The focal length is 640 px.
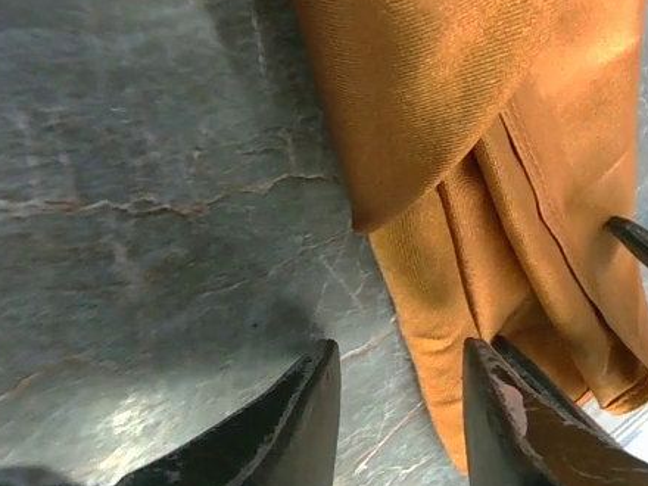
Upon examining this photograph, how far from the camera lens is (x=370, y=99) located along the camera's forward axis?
9.9cm

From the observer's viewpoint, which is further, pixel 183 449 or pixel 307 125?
pixel 307 125

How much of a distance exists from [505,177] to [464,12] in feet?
0.179

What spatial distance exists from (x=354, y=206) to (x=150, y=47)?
0.161ft

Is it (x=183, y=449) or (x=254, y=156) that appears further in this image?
(x=254, y=156)

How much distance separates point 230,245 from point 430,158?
38 millimetres

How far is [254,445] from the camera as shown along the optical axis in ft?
0.281

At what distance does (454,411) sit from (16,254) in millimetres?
156

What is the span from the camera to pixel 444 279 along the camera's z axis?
0.153 m

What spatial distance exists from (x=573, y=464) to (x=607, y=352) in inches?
5.88

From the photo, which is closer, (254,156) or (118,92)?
(118,92)

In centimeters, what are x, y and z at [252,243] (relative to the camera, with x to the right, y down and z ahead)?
(-1.3, 0.0, 11.9)

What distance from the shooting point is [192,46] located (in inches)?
3.59

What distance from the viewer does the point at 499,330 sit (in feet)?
0.601

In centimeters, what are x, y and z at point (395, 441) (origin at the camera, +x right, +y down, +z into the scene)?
(2.5, 6.8, 21.6)

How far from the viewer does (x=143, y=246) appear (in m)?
0.103

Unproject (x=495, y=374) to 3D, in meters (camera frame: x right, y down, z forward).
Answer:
(0.031, 0.024, 0.111)

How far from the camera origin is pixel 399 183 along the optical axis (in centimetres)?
11.0

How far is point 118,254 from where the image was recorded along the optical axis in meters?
0.101

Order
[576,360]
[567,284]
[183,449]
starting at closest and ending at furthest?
1. [183,449]
2. [567,284]
3. [576,360]

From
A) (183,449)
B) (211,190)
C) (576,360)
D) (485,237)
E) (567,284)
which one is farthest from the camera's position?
(576,360)

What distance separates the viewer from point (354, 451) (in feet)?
0.645

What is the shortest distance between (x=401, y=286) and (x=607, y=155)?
0.249 ft
